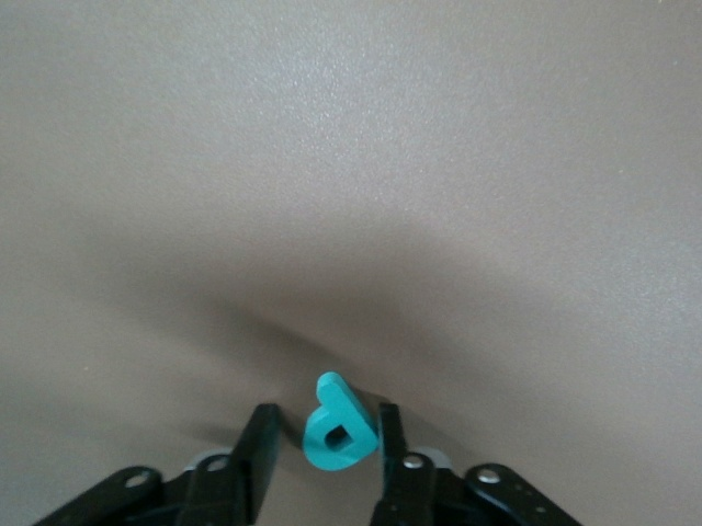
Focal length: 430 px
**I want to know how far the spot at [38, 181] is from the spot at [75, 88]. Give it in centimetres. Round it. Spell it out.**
Three centimetres.

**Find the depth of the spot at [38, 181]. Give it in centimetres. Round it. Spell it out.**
Fourteen centimetres.

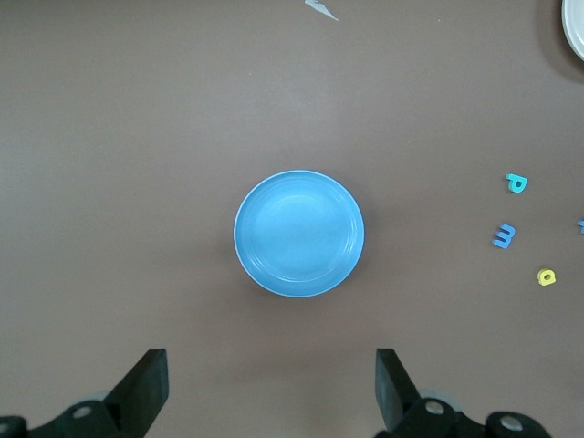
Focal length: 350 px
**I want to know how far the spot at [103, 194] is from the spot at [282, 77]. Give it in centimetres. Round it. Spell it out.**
Thirty-three centimetres.

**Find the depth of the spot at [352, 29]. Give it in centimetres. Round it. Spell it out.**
Fifty-one centimetres.

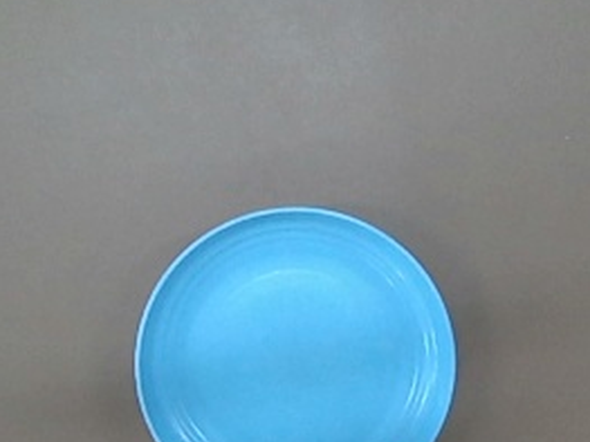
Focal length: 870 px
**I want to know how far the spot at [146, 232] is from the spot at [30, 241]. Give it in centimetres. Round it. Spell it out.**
Seven centimetres.

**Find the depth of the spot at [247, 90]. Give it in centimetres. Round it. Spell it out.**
Fifty-five centimetres.

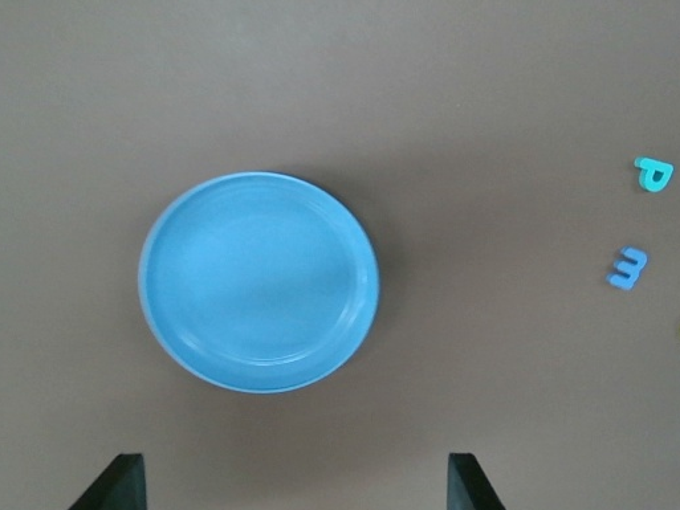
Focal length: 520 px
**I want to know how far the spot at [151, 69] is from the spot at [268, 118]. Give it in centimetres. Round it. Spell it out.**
Ten centimetres.

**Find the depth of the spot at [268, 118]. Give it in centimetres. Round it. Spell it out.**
Forty-one centimetres.

